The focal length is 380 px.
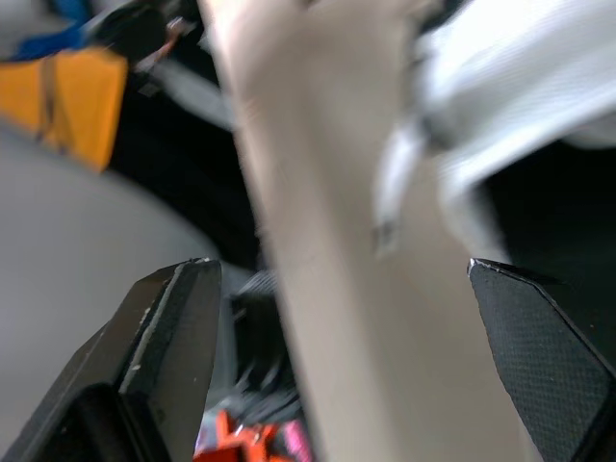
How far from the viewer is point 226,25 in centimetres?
35.1

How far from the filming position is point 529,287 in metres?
0.075

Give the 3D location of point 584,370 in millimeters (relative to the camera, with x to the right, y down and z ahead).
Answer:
(45, 23, 60)

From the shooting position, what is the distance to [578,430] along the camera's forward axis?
0.203 feet

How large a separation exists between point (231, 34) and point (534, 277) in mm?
344

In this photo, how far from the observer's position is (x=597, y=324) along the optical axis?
2.43 inches

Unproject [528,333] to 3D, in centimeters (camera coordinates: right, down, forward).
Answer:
(4.5, 2.1, 7.6)

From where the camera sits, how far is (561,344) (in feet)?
0.215

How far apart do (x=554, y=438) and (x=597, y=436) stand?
11 mm

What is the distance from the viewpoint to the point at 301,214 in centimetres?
22.8

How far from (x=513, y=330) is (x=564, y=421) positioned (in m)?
0.020

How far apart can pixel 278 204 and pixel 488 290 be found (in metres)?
0.161

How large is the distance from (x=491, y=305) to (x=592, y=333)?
1.29 inches

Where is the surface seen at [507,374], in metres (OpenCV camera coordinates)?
(0.046, 0.033, 0.086)

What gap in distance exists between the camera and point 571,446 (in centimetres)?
6.3

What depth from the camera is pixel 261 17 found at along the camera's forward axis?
312 millimetres

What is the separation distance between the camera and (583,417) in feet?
0.200

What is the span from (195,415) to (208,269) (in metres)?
0.033
